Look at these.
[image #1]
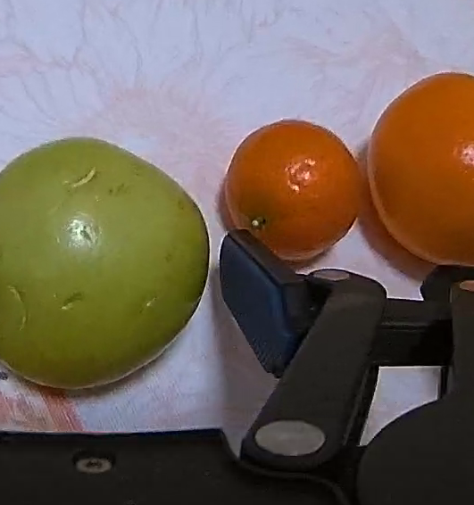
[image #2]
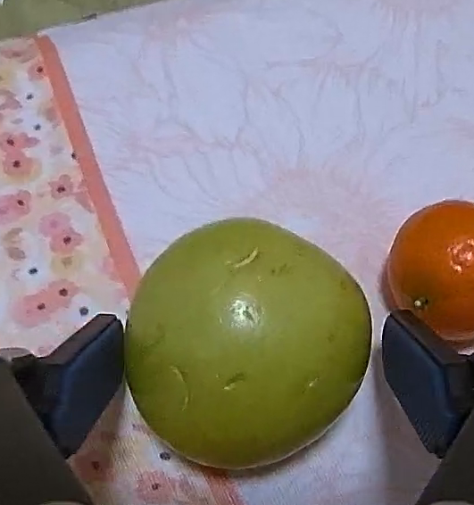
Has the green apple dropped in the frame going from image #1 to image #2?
Yes
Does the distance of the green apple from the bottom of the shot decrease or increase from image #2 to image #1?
Increase
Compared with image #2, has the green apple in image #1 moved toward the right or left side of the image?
Left
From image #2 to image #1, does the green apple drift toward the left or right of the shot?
Left
